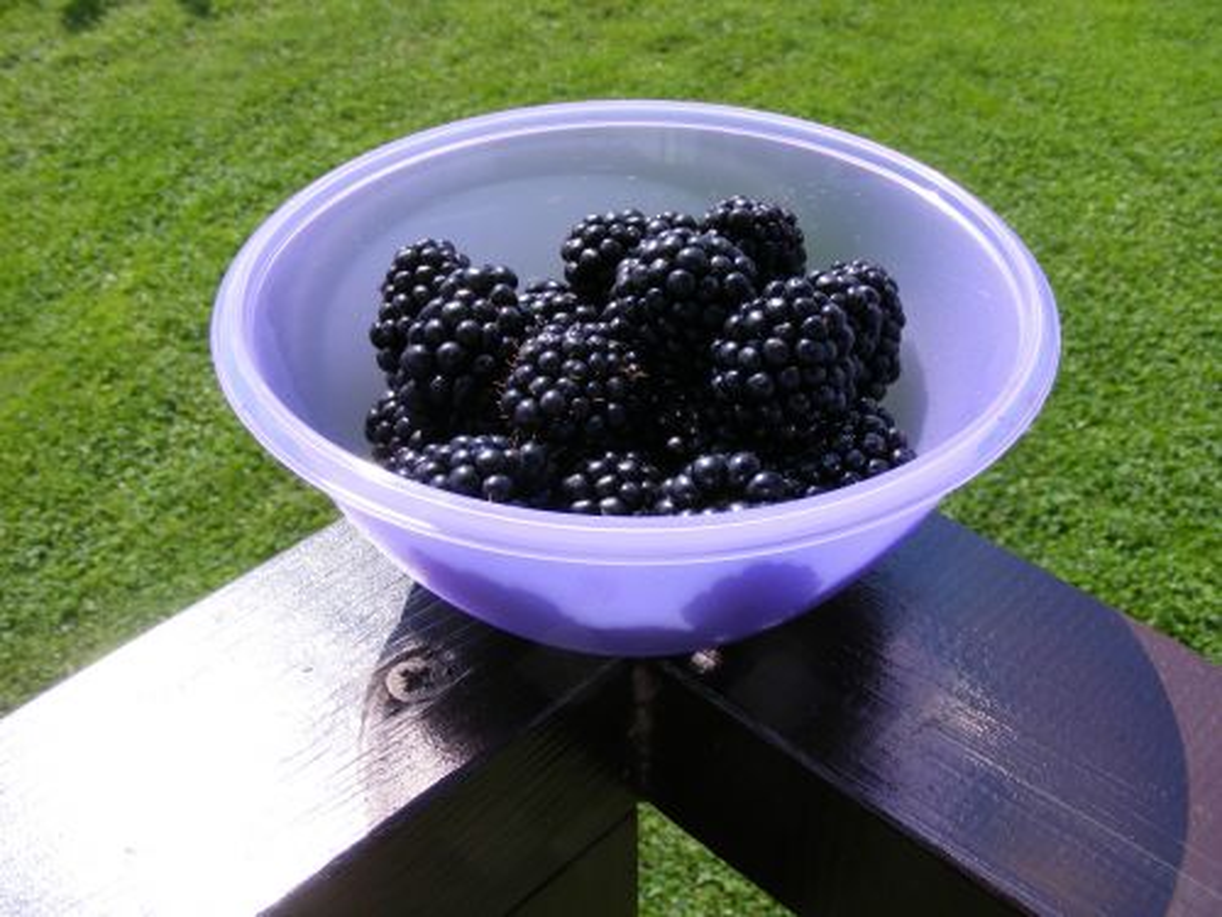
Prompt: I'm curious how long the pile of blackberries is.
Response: Approximately 9.1 cm.

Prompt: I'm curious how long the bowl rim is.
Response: Approximately 13.2 cm.

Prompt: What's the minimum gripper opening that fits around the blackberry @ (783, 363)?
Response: About 2.5 cm, judging by the image.

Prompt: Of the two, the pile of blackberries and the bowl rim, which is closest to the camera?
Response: The bowl rim sits closer.

